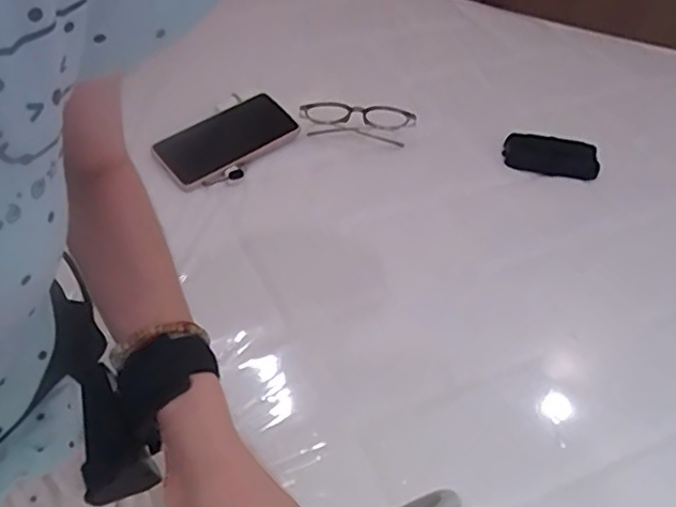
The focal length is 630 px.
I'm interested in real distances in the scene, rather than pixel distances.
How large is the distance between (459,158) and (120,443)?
58.5cm

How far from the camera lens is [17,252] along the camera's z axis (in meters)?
0.24

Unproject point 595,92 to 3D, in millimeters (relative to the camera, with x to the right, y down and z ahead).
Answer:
(371, -232, 922)

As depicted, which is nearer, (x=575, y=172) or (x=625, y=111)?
(x=575, y=172)

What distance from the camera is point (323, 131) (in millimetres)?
789

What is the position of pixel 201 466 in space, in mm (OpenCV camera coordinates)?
(-65, 102, 297)

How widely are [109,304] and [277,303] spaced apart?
26.3 cm

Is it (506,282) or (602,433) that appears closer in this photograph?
(602,433)

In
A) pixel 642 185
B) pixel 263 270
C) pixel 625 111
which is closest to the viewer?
pixel 263 270

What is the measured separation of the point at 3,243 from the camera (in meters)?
0.23

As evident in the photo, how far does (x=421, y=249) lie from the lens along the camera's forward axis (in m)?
0.69

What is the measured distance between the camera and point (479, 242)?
2.356 ft

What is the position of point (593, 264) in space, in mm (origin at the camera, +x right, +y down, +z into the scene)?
(289, 13, 723)

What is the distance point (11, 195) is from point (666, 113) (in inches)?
35.63

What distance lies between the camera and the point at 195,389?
327 millimetres

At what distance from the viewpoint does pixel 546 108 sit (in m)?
0.87

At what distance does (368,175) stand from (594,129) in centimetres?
31.7

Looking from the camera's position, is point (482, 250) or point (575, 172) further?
point (575, 172)

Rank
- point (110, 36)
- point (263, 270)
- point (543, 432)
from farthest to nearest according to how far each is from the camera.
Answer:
point (263, 270)
point (543, 432)
point (110, 36)

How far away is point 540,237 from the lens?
737 millimetres

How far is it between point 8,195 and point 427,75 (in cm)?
76.0

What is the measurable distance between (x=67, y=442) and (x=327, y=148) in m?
0.49

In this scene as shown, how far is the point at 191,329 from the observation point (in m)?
0.34
